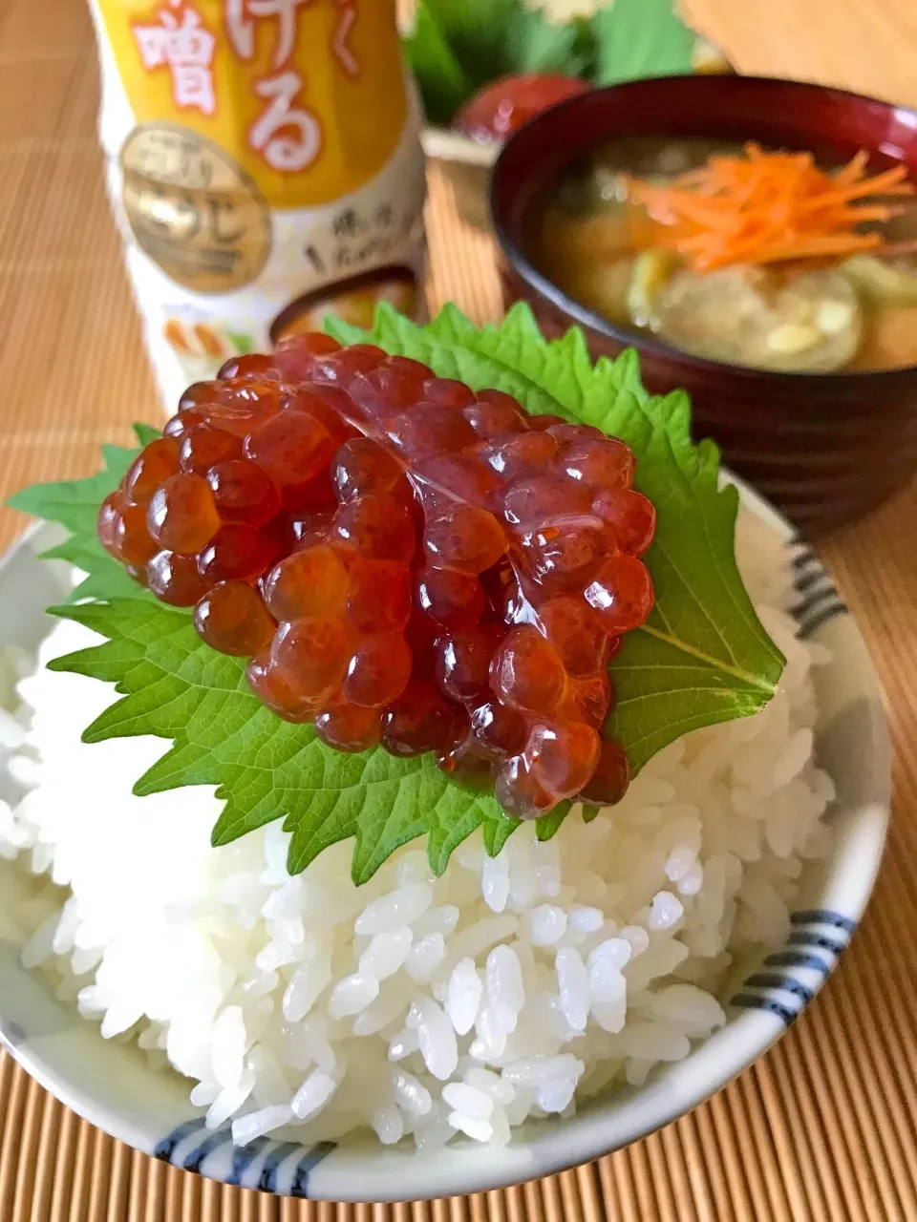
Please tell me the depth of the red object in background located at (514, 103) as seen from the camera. 29.7 centimeters.
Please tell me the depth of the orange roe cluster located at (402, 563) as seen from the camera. 15.5 centimeters.
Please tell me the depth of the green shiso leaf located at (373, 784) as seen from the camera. 16.5 centimeters.
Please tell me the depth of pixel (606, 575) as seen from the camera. 15.4 centimeters.
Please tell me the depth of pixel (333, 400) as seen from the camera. 16.9 centimeters.
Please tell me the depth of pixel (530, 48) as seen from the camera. 32.4 centimeters.
